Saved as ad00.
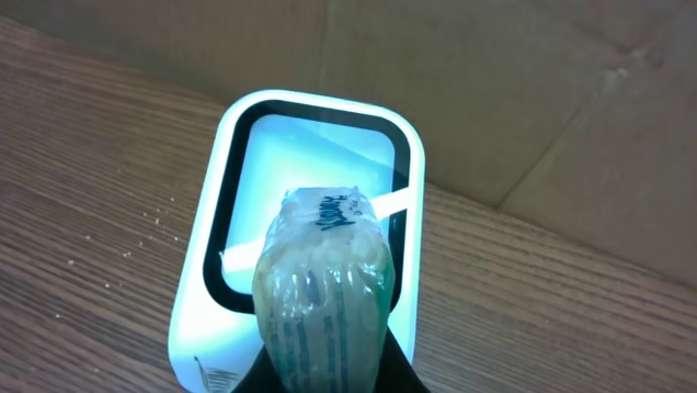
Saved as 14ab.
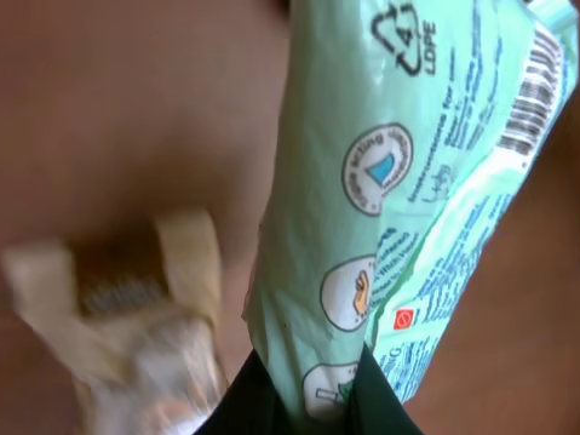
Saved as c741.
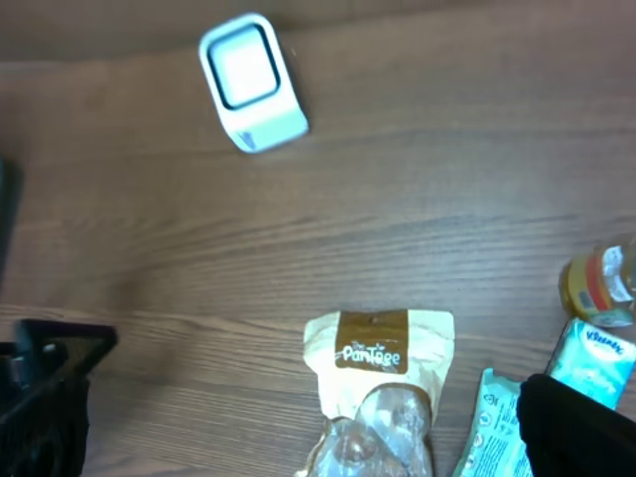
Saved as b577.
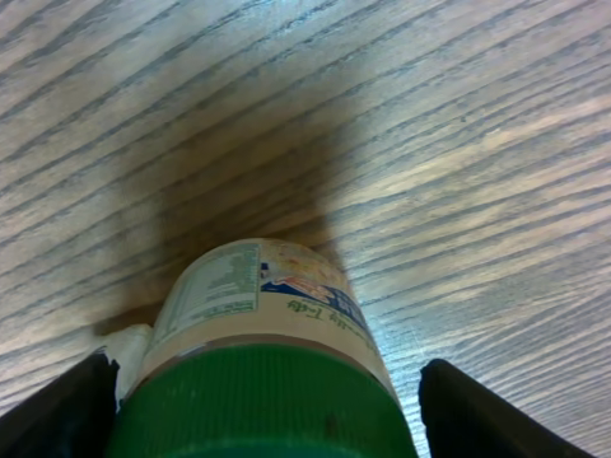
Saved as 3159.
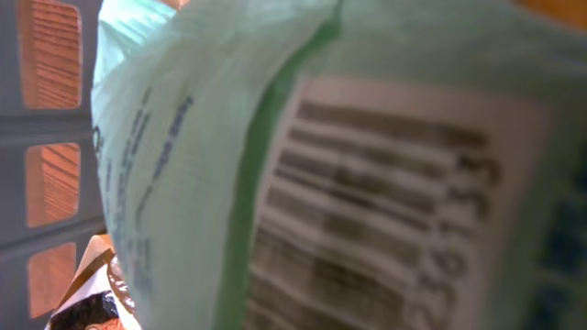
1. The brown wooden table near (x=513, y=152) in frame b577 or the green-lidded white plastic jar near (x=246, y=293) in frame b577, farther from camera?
the brown wooden table
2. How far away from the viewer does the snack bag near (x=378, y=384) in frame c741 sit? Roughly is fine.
approximately 403 mm
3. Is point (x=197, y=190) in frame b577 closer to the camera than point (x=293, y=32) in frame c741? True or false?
true
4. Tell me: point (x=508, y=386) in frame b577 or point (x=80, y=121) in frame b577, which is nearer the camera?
point (x=80, y=121) in frame b577
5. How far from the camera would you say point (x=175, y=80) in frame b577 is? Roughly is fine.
approximately 119 mm
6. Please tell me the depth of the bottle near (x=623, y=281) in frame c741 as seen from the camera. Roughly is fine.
approximately 277 mm
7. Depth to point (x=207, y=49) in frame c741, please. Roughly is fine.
approximately 471 mm
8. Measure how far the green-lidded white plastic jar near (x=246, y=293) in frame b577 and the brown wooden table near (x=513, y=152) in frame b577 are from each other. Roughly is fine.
approximately 100 mm
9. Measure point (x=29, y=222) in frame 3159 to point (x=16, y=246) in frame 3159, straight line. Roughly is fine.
approximately 7 mm
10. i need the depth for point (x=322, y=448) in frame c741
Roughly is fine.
approximately 399 mm
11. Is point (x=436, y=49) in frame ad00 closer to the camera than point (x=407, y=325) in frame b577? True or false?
false
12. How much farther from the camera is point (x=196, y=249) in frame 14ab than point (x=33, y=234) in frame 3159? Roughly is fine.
258 mm
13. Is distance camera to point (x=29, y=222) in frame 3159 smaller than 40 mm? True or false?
false
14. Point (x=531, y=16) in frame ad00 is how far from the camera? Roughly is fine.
approximately 159 mm
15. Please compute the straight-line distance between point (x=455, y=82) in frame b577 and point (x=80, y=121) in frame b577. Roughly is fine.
approximately 114 mm
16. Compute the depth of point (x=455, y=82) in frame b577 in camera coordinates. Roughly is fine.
approximately 128 mm
